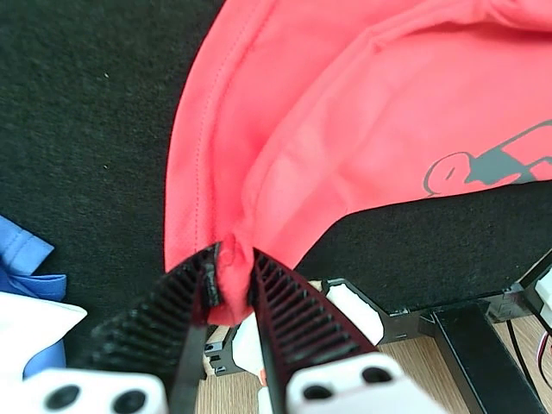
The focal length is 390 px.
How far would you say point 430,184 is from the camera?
21.1cm

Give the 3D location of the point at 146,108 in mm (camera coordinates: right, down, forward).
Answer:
(-54, -42, 177)

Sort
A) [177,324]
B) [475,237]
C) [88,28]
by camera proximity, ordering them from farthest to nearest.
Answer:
[475,237] → [88,28] → [177,324]

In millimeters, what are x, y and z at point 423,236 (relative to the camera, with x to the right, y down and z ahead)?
(96, 22, 241)

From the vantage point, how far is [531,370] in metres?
0.323

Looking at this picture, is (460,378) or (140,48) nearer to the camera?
(140,48)

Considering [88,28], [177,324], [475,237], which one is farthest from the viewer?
[475,237]

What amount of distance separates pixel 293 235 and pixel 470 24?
0.119m

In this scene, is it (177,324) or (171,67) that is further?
(171,67)

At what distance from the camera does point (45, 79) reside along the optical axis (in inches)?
6.56

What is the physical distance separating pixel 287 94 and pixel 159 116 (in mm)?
59

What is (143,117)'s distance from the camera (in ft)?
0.589

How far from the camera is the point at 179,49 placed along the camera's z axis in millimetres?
163

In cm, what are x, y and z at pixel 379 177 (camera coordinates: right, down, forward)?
(5.6, -1.2, 19.6)

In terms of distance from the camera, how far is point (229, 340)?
28.4 centimetres

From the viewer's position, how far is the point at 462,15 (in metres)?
0.162

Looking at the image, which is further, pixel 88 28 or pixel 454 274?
pixel 454 274

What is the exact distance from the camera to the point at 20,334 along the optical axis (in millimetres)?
225

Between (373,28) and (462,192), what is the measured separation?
0.360 feet

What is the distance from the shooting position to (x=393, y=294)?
0.904 ft

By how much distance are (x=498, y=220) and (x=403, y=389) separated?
0.664 ft

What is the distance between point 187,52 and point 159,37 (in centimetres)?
1.2

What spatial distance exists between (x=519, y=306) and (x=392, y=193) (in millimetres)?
174
